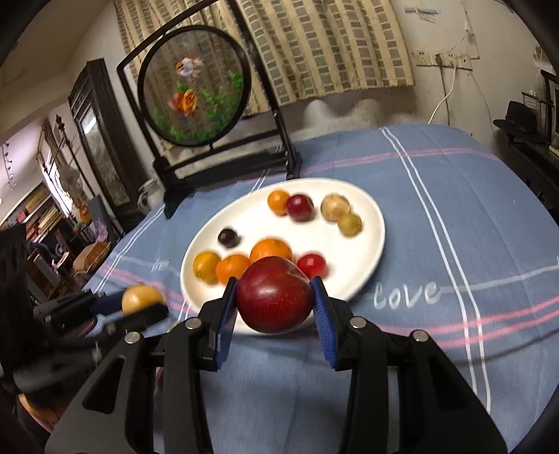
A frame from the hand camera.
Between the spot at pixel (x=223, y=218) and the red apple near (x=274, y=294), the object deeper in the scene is the spot at pixel (x=223, y=218).
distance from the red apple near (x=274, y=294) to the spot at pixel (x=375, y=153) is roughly 381 mm
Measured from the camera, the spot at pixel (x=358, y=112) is 859 mm away.
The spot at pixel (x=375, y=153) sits 372 mm from the camera.
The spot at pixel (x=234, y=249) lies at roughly 299 mm from the camera.
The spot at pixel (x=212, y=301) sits 95 mm from the camera.
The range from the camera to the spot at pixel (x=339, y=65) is 690 mm.
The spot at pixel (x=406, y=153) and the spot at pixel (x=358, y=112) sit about 687 mm from each other.
